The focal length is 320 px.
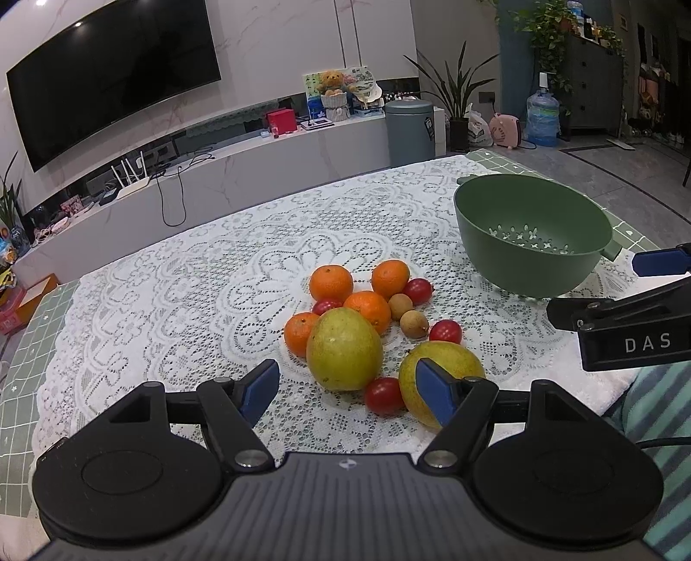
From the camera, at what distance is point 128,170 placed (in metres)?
1.38

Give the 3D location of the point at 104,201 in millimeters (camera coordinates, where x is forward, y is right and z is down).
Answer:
(1332, -1315, -473)

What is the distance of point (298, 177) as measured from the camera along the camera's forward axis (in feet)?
5.28

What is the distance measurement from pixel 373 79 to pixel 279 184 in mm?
850

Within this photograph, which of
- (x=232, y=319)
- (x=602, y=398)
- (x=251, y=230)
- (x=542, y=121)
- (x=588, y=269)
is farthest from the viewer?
(x=542, y=121)

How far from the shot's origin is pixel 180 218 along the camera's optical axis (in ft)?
4.87

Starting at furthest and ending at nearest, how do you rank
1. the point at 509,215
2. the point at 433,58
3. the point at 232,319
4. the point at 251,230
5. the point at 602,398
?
the point at 433,58, the point at 251,230, the point at 509,215, the point at 232,319, the point at 602,398

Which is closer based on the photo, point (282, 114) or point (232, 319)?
point (232, 319)

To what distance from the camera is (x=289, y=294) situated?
0.38 metres

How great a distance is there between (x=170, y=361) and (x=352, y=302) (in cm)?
21.9

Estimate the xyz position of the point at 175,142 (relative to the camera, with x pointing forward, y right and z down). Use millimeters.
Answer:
(1485, -957, -817)

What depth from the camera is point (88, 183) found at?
135.8 centimetres

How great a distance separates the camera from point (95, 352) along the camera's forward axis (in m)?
0.35

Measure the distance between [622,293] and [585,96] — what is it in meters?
2.86

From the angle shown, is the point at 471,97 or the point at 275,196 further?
the point at 471,97

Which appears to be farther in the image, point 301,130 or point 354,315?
point 301,130

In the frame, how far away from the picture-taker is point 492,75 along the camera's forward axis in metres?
1.83

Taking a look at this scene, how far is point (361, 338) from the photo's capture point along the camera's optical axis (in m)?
0.24

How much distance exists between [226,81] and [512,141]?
186.1 centimetres

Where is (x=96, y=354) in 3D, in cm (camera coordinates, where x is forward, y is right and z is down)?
(34.4, -35.0, 9.2)

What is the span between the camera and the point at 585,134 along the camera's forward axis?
214.0cm

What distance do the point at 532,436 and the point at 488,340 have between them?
24.5 cm

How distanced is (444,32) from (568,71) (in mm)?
1155
